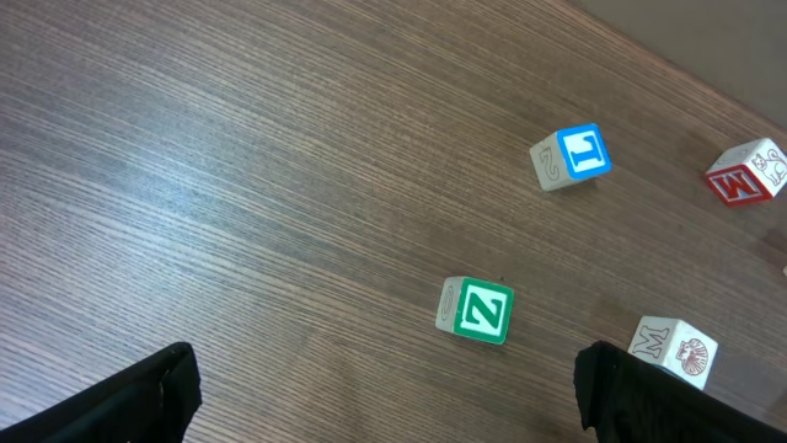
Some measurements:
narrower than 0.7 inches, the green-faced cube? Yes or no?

no

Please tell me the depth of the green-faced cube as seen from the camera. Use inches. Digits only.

8.2

